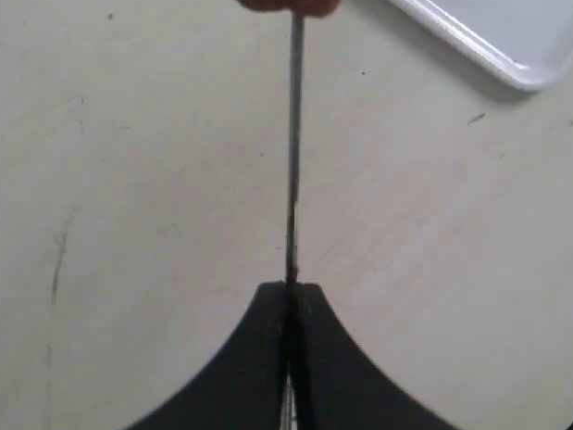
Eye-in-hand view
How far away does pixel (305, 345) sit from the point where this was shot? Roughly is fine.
87 mm
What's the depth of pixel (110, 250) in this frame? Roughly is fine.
300 mm
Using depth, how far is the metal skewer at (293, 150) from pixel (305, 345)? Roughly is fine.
224 mm
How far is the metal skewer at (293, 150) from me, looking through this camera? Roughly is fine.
301 mm
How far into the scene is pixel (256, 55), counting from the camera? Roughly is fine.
290 mm
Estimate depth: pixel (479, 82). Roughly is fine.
307 mm
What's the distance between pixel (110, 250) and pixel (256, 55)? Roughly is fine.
158 mm
